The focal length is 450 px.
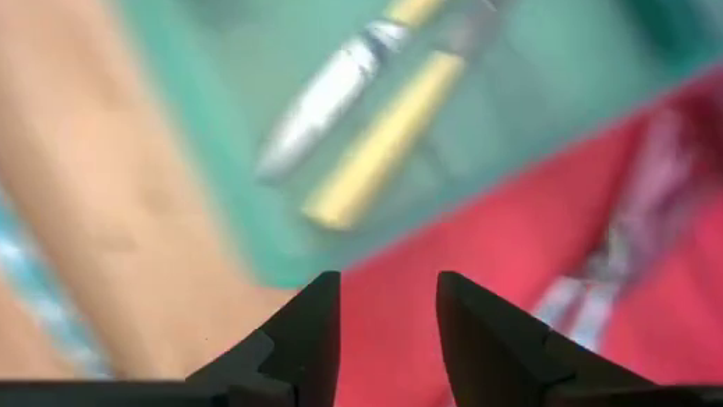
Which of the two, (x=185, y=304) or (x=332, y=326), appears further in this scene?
(x=185, y=304)

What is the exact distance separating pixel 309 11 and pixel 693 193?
0.235 metres

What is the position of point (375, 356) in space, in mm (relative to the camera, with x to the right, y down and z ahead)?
(7, 77, 226)

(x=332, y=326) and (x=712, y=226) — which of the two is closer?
(x=332, y=326)

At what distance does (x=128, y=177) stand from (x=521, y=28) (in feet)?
0.751

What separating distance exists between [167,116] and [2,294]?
11.8 centimetres

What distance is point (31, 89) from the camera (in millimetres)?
228

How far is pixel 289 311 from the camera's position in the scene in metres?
0.082

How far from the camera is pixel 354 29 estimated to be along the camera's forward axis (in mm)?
251

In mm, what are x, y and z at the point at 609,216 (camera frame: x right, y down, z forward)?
(135, 7, 250)

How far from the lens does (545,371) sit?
0.203 ft

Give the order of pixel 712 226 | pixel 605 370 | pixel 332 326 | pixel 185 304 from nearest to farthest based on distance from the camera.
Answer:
1. pixel 605 370
2. pixel 332 326
3. pixel 185 304
4. pixel 712 226

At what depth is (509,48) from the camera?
258 millimetres

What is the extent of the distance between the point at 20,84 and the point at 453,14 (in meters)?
0.234

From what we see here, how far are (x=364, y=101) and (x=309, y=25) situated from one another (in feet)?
0.170

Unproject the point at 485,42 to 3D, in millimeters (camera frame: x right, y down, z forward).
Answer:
(69, -90, 257)

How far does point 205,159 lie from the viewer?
23.2 centimetres

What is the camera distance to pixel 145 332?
0.712 feet

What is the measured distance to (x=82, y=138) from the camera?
0.746ft

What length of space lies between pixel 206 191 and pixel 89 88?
0.082 meters

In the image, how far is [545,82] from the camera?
0.845 ft

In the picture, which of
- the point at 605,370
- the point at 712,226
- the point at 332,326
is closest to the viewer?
the point at 605,370

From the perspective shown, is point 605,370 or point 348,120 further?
point 348,120
